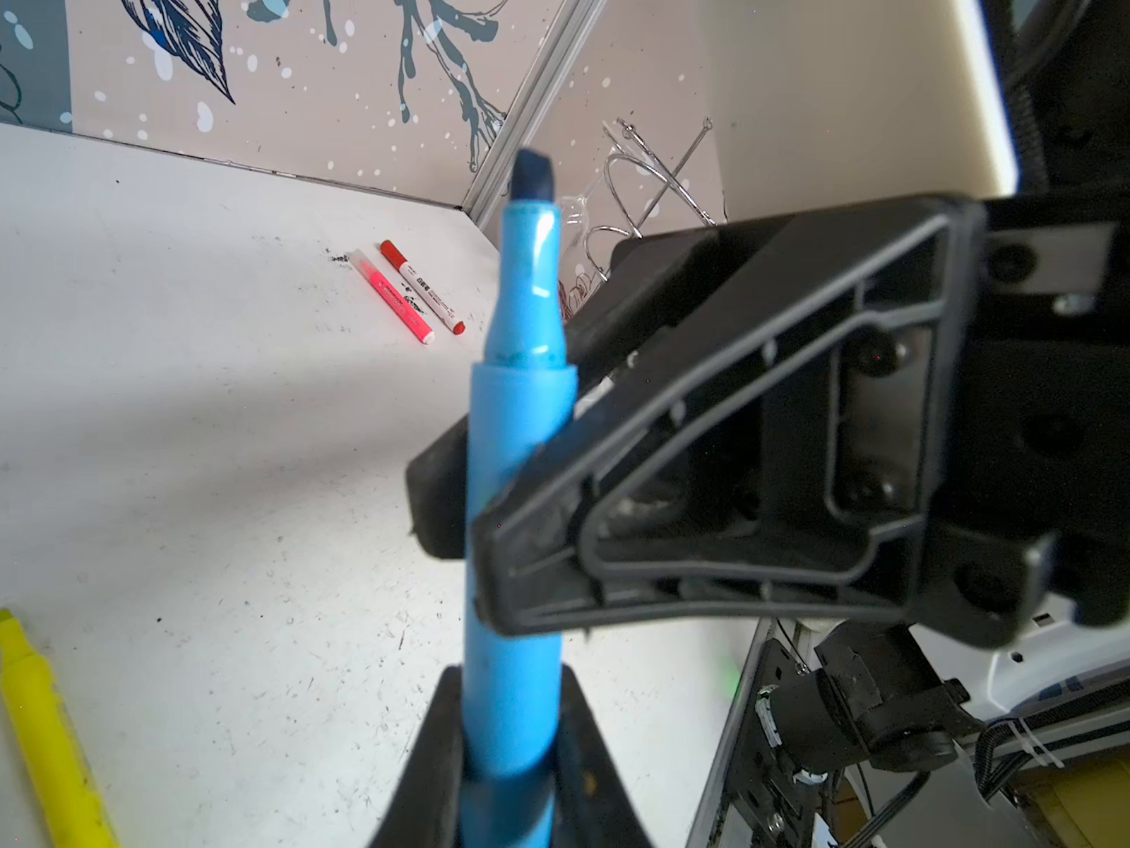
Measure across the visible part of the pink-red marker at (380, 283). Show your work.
Physical size: about 13.6 cm
Endpoints: (351, 251), (431, 341)
Size in the image = sqrt((431 - 351)^2 + (341 - 251)^2) = 120 px
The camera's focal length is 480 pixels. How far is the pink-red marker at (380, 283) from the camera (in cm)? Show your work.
Depth = focal length * physical size / size in the image = 480 * 13.6 / 120 = 54.4 cm
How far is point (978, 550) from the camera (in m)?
0.076
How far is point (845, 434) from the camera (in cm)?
8.1
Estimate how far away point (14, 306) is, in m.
0.297
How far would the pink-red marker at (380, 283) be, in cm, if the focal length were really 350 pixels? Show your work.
Depth = focal length * physical size / size in the image = 350 * 13.6 / 120 = 39.7 cm
